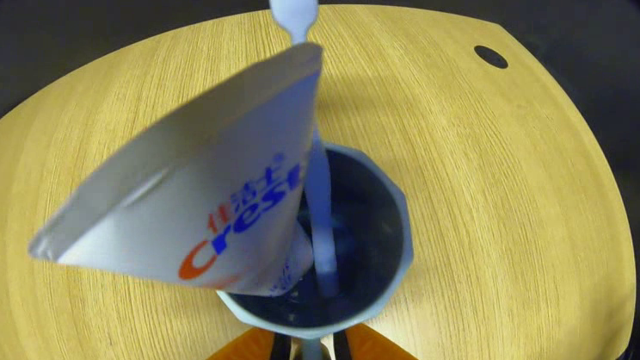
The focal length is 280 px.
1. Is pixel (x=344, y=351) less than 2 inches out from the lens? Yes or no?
No.
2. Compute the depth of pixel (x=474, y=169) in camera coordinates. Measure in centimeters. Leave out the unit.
23.6
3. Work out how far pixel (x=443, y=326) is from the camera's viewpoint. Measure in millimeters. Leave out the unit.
175
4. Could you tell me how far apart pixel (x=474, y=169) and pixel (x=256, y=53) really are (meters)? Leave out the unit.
0.273
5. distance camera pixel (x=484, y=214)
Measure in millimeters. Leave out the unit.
216
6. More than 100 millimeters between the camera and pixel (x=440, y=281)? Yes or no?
Yes.
